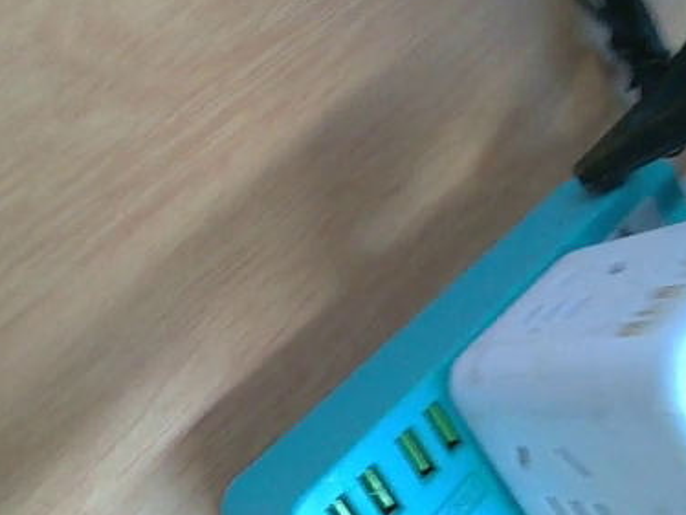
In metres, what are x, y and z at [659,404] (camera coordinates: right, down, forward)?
(0.049, 0.023, 0.114)

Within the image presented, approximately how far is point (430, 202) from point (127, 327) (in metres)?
0.093

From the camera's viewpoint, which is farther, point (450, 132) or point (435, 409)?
point (450, 132)

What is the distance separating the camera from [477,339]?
16.1cm

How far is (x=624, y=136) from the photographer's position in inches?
7.82

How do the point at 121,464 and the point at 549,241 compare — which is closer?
the point at 121,464

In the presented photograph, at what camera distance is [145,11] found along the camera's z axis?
0.551 ft

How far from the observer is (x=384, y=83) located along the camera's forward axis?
0.203 meters

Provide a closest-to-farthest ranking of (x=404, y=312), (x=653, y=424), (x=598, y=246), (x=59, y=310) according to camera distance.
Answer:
(x=653, y=424), (x=59, y=310), (x=598, y=246), (x=404, y=312)

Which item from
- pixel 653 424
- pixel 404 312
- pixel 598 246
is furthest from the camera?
pixel 404 312

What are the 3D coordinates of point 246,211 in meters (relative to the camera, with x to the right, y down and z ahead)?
(-0.023, -0.011, 0.174)

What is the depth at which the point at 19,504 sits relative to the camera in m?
0.136

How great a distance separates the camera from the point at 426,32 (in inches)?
8.42

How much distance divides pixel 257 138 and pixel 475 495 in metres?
0.099

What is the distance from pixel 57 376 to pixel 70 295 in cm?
1.7

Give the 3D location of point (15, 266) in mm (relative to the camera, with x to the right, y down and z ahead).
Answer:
(-68, 2, 144)

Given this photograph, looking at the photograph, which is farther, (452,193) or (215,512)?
(452,193)

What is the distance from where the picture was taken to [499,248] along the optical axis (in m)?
0.209

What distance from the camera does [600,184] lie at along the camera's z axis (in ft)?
0.695

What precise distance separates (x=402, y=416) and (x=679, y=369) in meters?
0.059

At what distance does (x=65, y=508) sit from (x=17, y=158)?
0.074 m

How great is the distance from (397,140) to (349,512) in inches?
4.06

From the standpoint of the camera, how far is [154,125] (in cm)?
16.5
